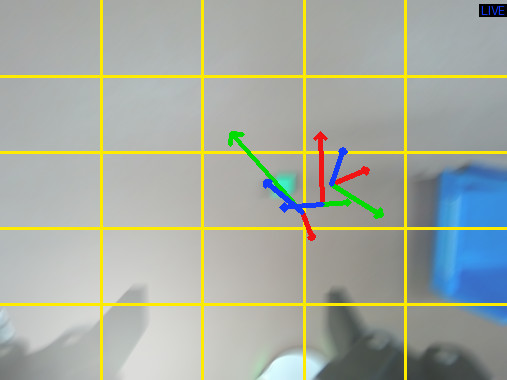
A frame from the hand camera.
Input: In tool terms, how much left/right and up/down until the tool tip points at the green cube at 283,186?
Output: Right: 6.0 cm and up: 3.9 cm.
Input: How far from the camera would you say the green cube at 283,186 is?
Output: 57.1 cm.
